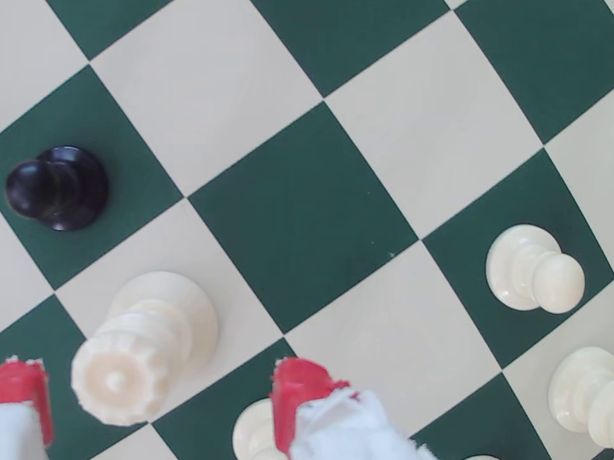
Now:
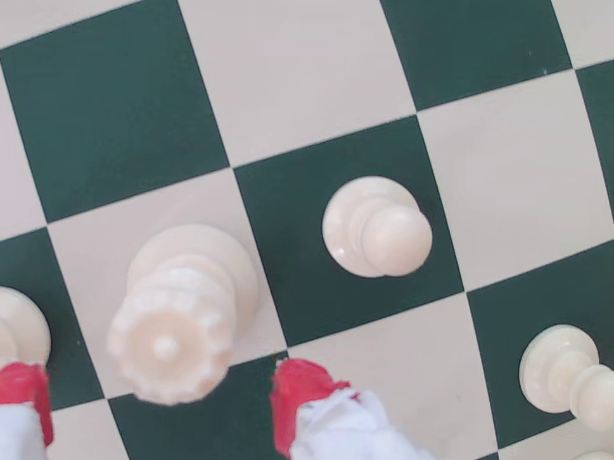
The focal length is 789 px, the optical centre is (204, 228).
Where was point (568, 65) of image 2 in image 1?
[413, 238]
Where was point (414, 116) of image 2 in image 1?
[278, 340]
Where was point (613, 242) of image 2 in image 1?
[500, 375]
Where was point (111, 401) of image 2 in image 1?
out of view
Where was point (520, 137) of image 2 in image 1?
[381, 323]
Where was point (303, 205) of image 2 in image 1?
[209, 438]
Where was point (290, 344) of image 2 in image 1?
out of view
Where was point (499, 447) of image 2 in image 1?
out of view
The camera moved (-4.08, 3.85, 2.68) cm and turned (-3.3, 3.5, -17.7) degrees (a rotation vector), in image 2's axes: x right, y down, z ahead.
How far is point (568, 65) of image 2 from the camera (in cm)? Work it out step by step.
Same point in image 1: (413, 238)
Lens distortion: too large to triangulate
Depth by eye ≈ 14.2 cm
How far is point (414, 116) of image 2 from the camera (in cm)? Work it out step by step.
Same point in image 1: (278, 340)
Lens distortion: too large to triangulate
Depth by eye ≈ 14.4 cm
